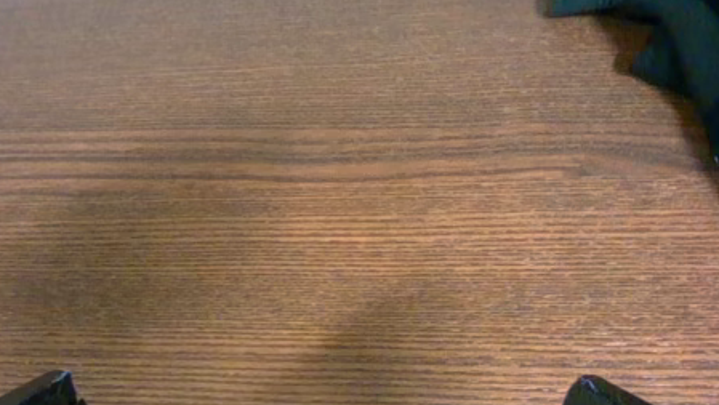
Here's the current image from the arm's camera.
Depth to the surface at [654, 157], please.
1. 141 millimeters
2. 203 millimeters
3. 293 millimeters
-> 2.
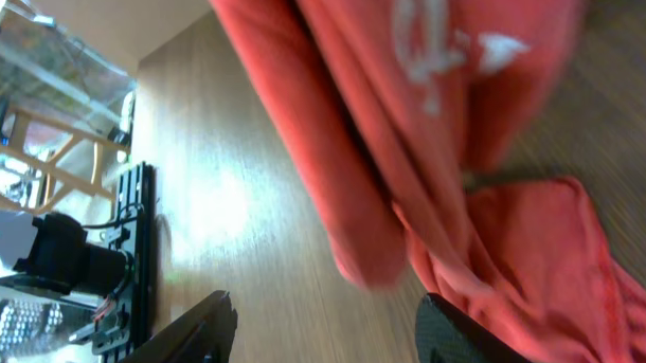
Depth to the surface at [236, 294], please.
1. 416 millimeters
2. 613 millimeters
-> 1.
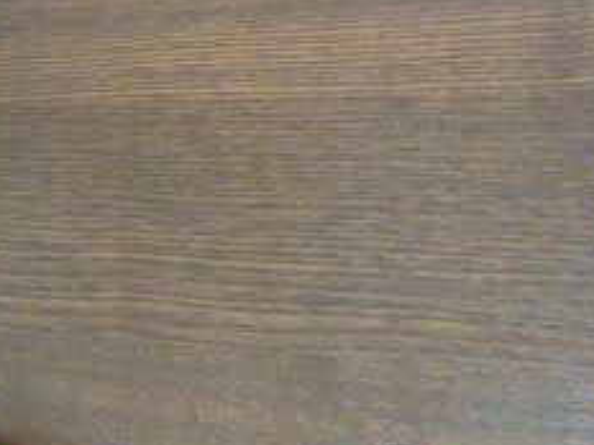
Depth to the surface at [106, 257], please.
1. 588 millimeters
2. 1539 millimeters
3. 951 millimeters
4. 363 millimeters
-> 4.
